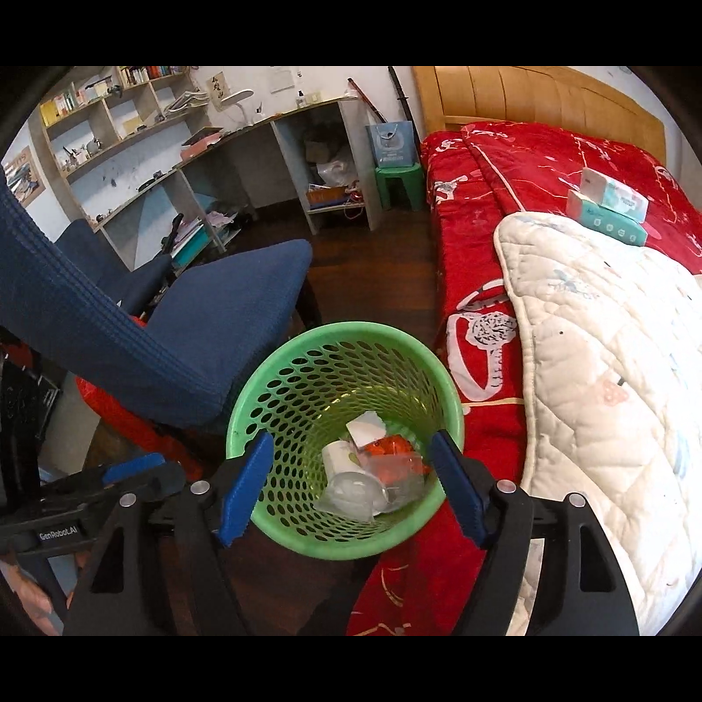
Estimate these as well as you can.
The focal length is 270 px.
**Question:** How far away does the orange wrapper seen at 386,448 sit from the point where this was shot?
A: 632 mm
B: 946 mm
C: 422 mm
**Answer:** C

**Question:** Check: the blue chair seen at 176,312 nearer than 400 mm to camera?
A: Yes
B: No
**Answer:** B

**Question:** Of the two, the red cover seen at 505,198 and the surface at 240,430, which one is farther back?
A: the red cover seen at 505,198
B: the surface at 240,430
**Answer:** A

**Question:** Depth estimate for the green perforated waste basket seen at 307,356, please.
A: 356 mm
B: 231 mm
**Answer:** A

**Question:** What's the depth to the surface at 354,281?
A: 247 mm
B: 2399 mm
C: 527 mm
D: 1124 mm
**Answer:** D

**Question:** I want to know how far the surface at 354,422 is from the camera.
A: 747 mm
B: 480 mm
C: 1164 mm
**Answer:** B

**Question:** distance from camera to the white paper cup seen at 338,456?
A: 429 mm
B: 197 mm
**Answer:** A

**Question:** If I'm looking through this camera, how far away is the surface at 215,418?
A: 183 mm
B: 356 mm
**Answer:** B

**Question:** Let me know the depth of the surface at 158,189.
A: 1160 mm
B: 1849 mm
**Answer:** A

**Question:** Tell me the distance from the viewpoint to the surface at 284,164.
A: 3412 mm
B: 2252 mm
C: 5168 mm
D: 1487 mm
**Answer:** D

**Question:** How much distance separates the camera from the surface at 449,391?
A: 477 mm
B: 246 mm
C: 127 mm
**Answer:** B

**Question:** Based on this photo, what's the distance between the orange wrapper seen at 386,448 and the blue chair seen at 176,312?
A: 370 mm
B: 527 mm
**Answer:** B

